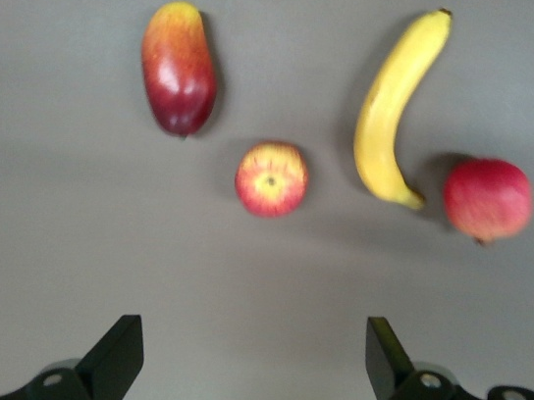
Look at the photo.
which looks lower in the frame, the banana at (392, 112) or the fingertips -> the fingertips
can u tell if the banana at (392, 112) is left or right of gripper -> right
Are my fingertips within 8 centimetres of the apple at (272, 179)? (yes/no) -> no
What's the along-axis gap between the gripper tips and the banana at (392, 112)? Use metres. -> roughly 0.200 metres
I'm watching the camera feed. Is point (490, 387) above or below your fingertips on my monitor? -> below
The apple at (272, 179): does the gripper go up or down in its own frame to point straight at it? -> up
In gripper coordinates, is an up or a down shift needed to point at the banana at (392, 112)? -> up
